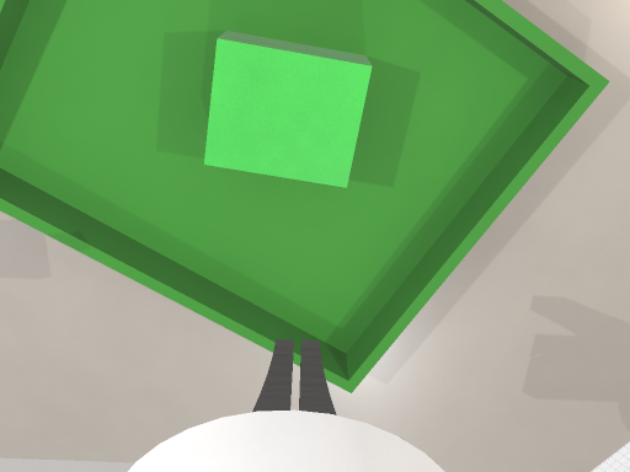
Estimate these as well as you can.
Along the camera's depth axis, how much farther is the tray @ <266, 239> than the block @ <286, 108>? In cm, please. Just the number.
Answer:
5.4
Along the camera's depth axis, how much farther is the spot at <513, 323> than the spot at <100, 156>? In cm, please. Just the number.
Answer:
4.1
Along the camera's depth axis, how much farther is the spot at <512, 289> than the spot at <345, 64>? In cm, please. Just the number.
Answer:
7.6
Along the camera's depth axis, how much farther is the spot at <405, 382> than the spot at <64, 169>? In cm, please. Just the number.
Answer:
5.4
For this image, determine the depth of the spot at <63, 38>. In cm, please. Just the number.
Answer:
24.9
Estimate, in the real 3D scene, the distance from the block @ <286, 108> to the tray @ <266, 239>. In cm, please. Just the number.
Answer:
7.5
